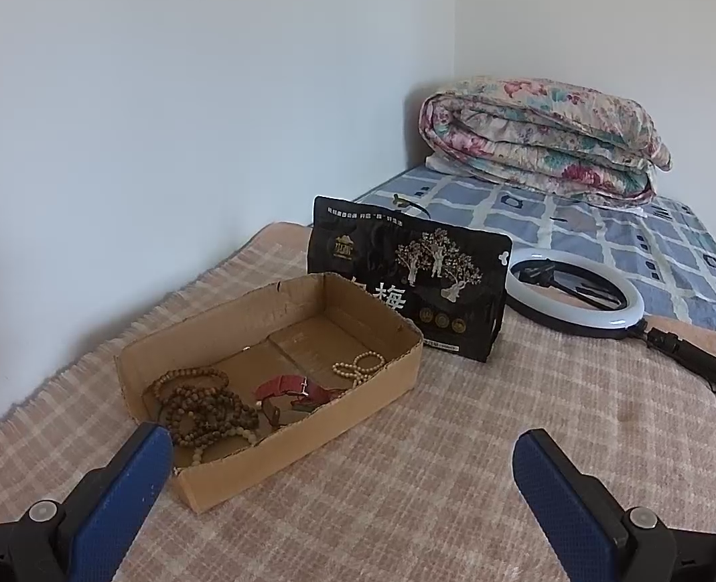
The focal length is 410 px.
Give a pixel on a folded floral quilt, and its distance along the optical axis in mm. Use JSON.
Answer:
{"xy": [544, 136], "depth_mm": 1017}

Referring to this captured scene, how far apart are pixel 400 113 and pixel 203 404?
1019 millimetres

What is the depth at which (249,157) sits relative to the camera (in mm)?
641

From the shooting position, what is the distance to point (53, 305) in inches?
15.41

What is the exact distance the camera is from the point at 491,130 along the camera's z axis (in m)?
1.069

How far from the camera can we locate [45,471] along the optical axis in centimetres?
28.5

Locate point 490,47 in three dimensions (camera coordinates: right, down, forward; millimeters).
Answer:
(522, -942, 1342)

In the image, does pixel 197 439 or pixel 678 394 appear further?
pixel 678 394

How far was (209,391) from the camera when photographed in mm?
355

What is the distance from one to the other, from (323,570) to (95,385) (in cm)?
32.1

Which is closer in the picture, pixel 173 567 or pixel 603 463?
pixel 173 567

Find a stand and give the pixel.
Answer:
(577, 297)

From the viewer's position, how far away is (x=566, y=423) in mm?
358

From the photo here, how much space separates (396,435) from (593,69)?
5.063 feet

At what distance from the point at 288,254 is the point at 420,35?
926 millimetres

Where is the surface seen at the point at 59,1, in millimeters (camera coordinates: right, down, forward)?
(-315, -319, 273)

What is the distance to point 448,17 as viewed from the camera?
4.201 feet

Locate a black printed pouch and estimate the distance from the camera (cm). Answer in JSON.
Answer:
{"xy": [406, 276], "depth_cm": 45.6}

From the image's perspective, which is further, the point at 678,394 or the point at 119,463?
the point at 678,394

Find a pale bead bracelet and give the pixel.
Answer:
(360, 365)

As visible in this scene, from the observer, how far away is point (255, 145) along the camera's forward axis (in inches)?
25.34
